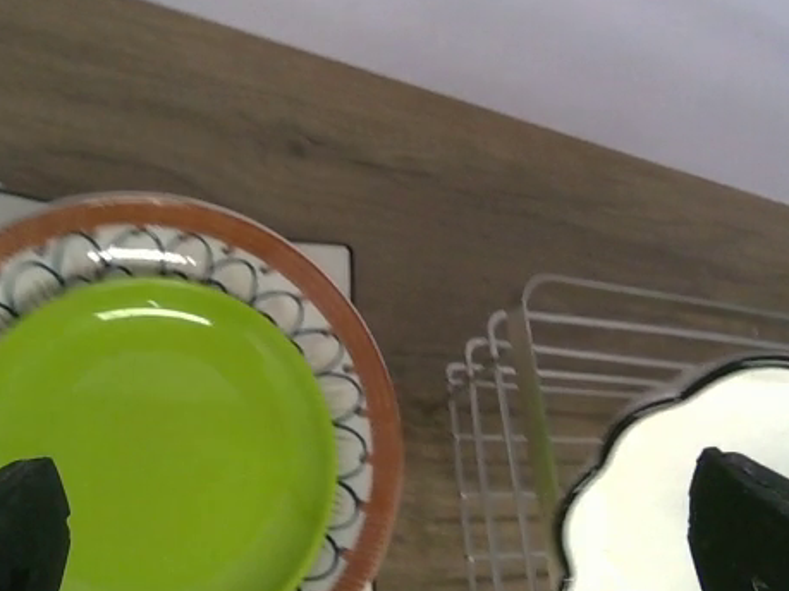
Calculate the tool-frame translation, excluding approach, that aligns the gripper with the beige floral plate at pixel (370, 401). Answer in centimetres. It's 0.2 cm to the left and 12.4 cm down in the gripper's frame.
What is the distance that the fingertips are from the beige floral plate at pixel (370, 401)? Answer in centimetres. It's 22.3 cm.
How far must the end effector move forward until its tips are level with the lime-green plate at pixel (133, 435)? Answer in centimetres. The lime-green plate at pixel (133, 435): 14.6 cm.
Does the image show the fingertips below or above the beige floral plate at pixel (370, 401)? In the image, the fingertips are below the beige floral plate at pixel (370, 401).
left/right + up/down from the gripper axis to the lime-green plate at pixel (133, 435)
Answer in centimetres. The alignment correction needed for the lime-green plate at pixel (133, 435) in gripper coordinates is 9.9 cm to the left and 11.3 cm down.
